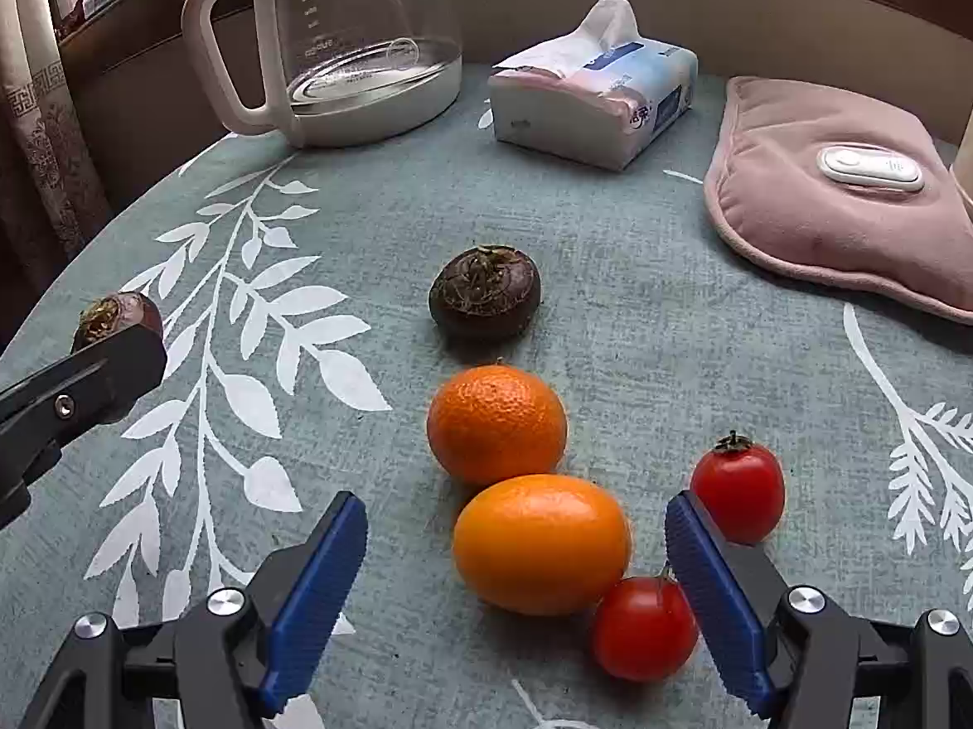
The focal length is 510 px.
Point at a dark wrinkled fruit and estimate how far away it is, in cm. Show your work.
Location: (486, 291)
Endpoints: (429, 292), (540, 292)
Span in the image = 540 − 429 = 111 px
True span ≈ 4.2 cm
Distance = focal length × true span ÷ span in the image = 510 × 4.2 ÷ 111 = 19.3 cm
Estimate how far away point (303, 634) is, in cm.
7.7
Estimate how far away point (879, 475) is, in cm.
13.8
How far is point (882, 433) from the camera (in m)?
0.148
